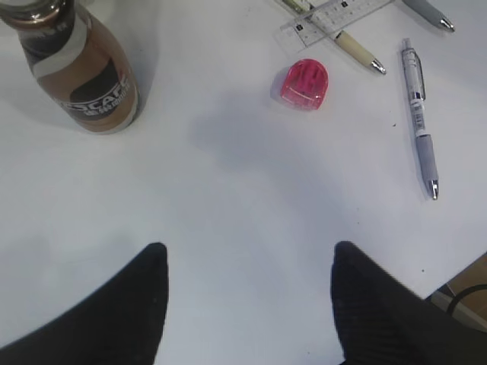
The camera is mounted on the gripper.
> Which sits closer to the camera, the pink pencil sharpener or the bottle, in this frame?
Options: the pink pencil sharpener | the bottle
the bottle
> Can you estimate how wide the pink pencil sharpener actually is?
Options: 3.5 cm | 7.0 cm | 4.9 cm
3.5 cm
> How far does the pink pencil sharpener at column 305, row 87 sit from the bottle at column 77, row 60?
Options: 4.5 cm | 18.0 cm | 9.0 cm
18.0 cm
